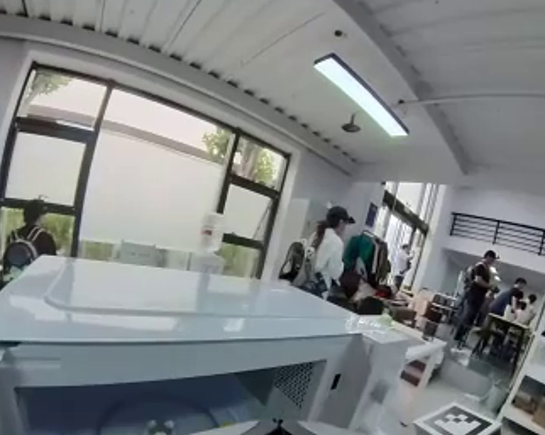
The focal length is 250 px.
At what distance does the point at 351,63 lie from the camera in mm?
2309

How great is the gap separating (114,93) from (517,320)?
6372 millimetres

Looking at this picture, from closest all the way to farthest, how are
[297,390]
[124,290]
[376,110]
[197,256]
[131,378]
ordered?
[131,378] → [124,290] → [297,390] → [376,110] → [197,256]

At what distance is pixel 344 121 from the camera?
3403mm

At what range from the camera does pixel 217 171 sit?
3599 millimetres

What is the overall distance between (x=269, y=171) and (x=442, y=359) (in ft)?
11.98

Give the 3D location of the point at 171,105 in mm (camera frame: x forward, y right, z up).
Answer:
(3180, -1232, 1443)

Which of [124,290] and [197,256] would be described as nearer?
[124,290]

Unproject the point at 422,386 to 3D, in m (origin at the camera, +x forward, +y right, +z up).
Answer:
(1.514, 1.195, -1.245)

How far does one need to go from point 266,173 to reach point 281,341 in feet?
12.89

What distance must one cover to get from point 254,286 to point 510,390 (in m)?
3.35

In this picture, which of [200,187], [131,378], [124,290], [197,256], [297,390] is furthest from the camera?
[200,187]

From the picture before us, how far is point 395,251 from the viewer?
17.903 ft

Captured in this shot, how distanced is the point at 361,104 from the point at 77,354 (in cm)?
257.7

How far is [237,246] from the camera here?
153.05 inches

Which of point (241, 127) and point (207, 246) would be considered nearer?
point (207, 246)

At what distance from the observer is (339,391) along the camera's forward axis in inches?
10.43

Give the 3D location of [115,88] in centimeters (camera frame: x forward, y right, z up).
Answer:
(281.0, -179.6, 161.1)

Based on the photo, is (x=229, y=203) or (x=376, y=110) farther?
(x=229, y=203)

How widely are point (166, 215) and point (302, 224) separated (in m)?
1.81

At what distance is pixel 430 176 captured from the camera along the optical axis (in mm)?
3489

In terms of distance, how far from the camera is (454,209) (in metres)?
6.32

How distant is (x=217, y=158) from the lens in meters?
3.59
